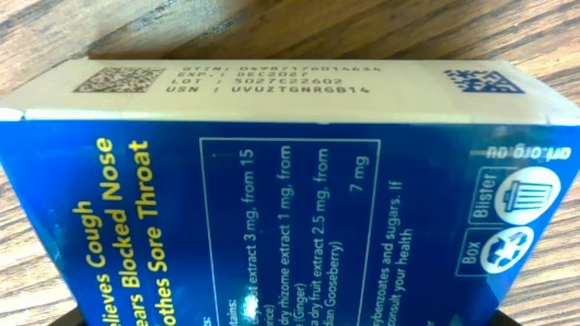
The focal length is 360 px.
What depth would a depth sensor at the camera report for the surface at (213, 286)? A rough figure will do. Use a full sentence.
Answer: From where the picture was taken, the surface at (213, 286) is about 0.06 meters away.
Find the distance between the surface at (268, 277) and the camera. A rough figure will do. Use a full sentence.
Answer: The image puts the surface at (268, 277) at a depth of 0.06 meters.
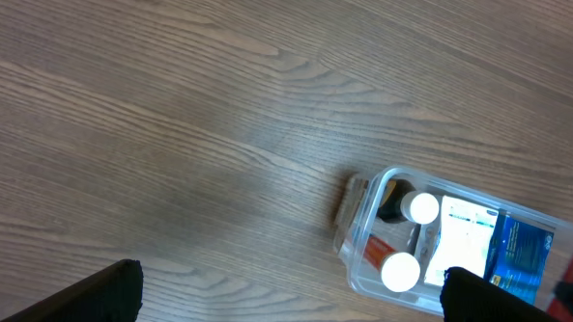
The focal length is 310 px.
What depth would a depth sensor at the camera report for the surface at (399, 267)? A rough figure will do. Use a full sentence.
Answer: From where the picture was taken, the surface at (399, 267) is about 0.26 meters away.
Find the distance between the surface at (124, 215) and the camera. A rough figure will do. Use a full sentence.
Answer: The image puts the surface at (124, 215) at a depth of 0.36 meters.
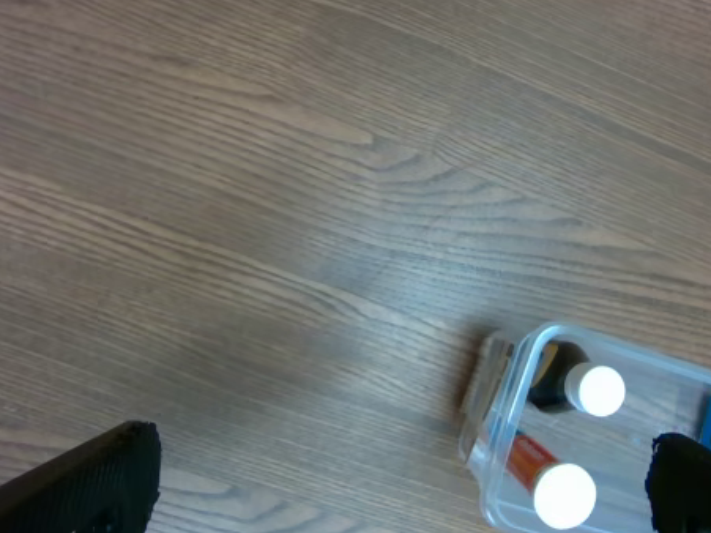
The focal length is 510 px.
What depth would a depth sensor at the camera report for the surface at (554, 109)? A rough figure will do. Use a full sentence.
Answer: From where the picture was taken, the surface at (554, 109) is about 0.41 meters away.
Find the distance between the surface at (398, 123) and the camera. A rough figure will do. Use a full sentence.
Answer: The image puts the surface at (398, 123) at a depth of 0.40 meters.
